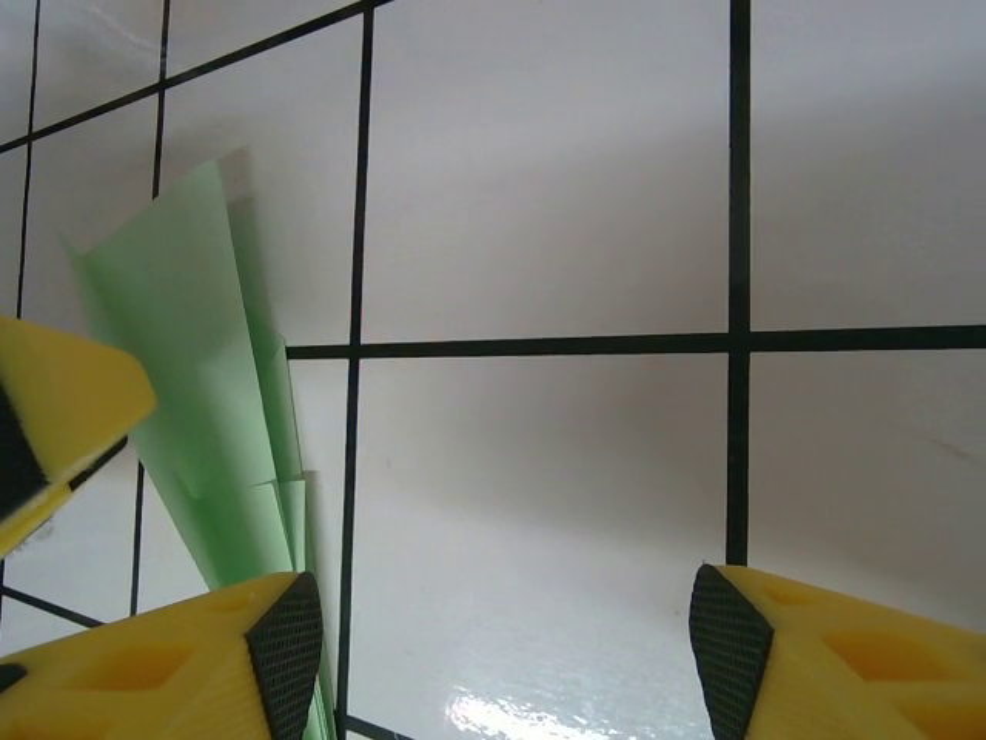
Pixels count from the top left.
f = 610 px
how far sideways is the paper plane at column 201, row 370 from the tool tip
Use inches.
Should be 3.9 inches left.

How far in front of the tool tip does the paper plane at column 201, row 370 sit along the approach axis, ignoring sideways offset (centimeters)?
About 11.2 centimeters.

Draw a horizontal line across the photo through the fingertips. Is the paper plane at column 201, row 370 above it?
Yes.

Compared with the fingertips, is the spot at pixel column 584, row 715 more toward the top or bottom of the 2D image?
The spot at pixel column 584, row 715 is closer to the bottom edge than the fingertips.

